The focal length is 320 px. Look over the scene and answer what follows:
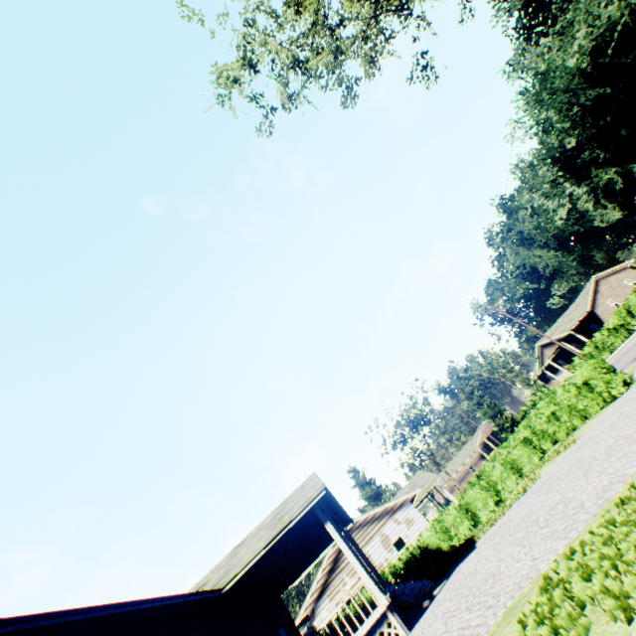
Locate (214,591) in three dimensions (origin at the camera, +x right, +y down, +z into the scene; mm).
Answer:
(-3107, 8192, 9516)

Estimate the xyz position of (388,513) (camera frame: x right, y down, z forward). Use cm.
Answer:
(537, 1498, 2439)

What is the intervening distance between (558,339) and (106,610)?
171 feet

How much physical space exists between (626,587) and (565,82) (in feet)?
199

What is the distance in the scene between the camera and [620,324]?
3031 centimetres

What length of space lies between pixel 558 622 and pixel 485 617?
3.80 m

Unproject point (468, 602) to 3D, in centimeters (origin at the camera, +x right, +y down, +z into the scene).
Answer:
(334, 631, 705)

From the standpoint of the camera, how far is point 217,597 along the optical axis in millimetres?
9781

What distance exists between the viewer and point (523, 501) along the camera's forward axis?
12.5 m

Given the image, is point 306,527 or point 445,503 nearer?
point 306,527

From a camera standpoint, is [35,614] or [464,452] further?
[464,452]

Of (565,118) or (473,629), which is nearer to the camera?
(473,629)

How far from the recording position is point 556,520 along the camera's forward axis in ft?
23.0

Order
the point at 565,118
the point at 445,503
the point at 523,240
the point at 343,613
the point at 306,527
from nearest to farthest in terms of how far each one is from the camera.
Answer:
the point at 306,527, the point at 343,613, the point at 565,118, the point at 445,503, the point at 523,240

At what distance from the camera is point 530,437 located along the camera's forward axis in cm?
2344

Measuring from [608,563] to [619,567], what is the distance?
0.92 ft

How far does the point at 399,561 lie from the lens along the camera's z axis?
20359mm

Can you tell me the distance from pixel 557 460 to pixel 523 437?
1091 centimetres

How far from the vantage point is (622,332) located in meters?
31.0

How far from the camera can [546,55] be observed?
47.8 m

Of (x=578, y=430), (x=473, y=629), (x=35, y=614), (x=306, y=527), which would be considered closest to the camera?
(x=35, y=614)

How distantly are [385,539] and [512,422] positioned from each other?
42.3 m

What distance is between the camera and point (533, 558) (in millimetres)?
6094
